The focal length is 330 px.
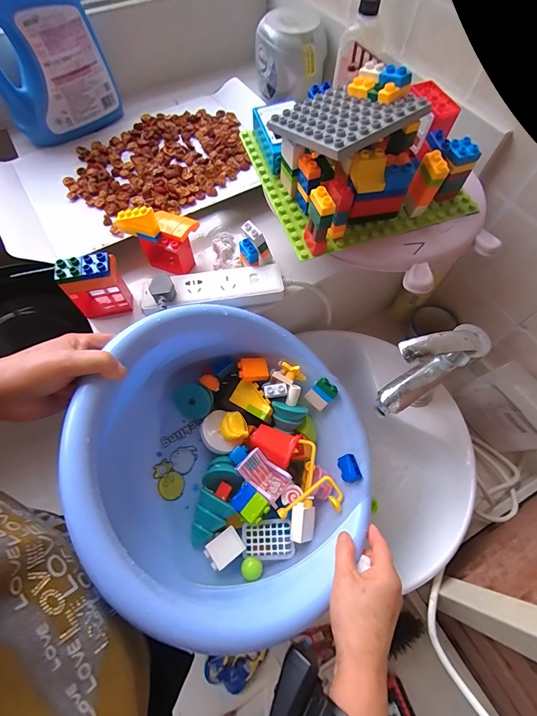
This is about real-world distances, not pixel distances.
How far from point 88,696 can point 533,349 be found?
0.736 metres

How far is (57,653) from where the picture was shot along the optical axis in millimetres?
210

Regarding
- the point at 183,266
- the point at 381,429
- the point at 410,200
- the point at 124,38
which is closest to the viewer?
the point at 410,200

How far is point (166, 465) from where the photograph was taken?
42.9cm

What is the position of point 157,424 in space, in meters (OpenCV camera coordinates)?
(-0.150, 0.090, 0.443)

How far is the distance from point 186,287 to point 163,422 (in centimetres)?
19.0

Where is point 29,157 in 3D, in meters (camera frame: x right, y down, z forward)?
(-0.447, -0.375, 0.614)

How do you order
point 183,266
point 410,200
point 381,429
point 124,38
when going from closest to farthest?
1. point 410,200
2. point 183,266
3. point 381,429
4. point 124,38

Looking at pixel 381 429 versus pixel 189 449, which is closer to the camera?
pixel 189 449

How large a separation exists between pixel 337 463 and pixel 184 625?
0.253 meters

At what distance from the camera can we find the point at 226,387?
0.489m

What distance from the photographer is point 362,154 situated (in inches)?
14.18

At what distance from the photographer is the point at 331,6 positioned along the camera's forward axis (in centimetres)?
60.9

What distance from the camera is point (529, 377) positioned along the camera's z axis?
559 millimetres

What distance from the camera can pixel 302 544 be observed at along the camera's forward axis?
0.408 metres

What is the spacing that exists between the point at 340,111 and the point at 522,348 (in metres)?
0.521

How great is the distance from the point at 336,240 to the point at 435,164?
131mm

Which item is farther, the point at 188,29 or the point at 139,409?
the point at 188,29

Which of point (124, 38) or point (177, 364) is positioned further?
point (124, 38)

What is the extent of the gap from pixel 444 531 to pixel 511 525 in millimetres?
142

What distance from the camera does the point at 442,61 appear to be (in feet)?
1.650

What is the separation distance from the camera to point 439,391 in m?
0.541

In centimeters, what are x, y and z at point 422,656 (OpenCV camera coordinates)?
(24.4, 47.3, 52.1)
